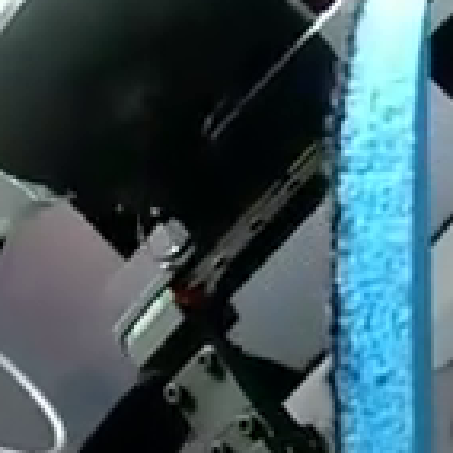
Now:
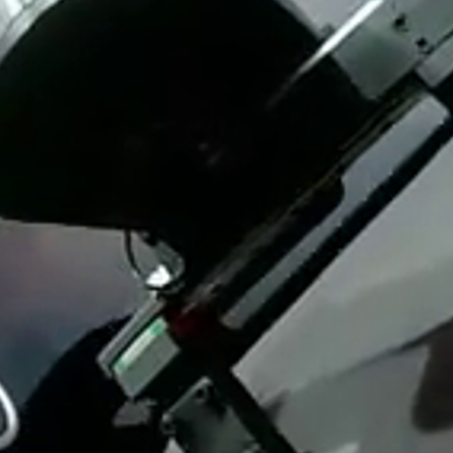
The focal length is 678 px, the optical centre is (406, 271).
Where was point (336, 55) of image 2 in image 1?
[324, 34]
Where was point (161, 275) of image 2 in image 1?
[172, 251]
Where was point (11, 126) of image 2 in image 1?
[14, 92]
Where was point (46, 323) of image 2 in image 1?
[106, 362]
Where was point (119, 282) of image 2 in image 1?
hidden
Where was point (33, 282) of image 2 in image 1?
[95, 323]
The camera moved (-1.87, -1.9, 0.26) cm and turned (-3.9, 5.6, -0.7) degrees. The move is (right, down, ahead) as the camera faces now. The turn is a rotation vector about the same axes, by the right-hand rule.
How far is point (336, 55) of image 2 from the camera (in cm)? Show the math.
In image 1: (324, 34)
Lens distortion: too large to triangulate
Depth ~ 14.4 cm
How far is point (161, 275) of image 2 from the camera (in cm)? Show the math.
In image 1: (172, 251)
Lens distortion: too large to triangulate
Depth ~ 17.3 cm
